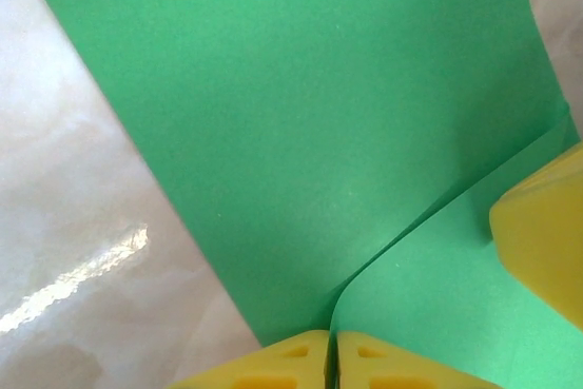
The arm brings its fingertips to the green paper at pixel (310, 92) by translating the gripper 0.005 m left, 0.054 m up and 0.019 m forward.
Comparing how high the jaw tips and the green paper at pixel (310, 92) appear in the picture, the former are lower.
